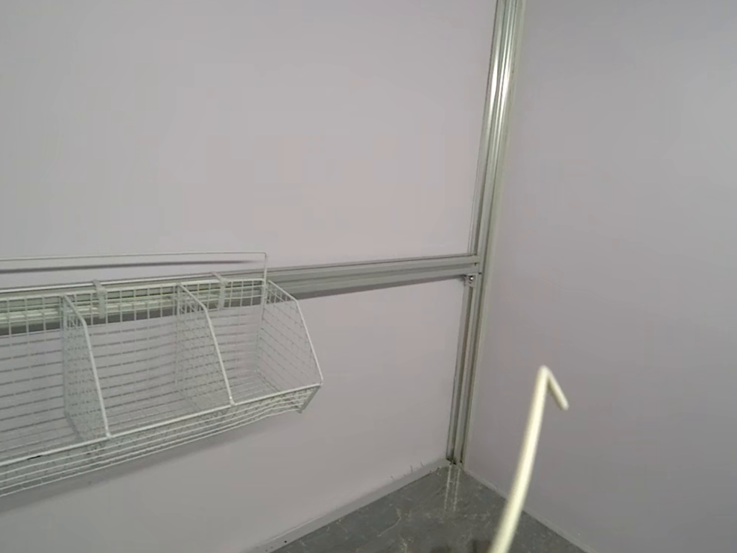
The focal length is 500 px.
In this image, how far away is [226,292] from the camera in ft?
2.26

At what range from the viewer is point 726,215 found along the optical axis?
0.62 m

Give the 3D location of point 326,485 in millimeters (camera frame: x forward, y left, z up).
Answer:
(870, 63, -333)

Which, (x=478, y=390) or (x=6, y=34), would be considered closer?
(x=6, y=34)

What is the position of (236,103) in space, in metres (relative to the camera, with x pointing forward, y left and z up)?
(0.643, 0.149, 0.193)

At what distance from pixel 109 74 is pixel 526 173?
63.0cm

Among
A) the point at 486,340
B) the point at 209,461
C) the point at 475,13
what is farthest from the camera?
the point at 486,340

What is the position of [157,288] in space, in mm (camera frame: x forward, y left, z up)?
(635, 235, -14)

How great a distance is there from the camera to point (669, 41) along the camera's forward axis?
2.195 ft

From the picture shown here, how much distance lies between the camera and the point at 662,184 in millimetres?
691

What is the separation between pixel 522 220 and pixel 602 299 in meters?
0.20

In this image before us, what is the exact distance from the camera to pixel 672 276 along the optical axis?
2.251ft

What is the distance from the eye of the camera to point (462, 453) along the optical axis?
1.04m

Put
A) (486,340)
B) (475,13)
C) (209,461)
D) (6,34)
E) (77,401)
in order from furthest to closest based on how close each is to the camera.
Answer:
(486,340)
(475,13)
(209,461)
(77,401)
(6,34)

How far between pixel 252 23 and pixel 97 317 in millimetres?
361

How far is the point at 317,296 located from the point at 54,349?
1.058 ft

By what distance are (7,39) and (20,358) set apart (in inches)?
11.30

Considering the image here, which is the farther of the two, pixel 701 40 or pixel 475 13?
pixel 475 13

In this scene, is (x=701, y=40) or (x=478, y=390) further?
(x=478, y=390)

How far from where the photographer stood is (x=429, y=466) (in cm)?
100.3

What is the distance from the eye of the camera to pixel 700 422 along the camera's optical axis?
2.186ft

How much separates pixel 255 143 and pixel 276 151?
2.9 cm

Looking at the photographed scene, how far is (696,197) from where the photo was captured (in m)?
0.65
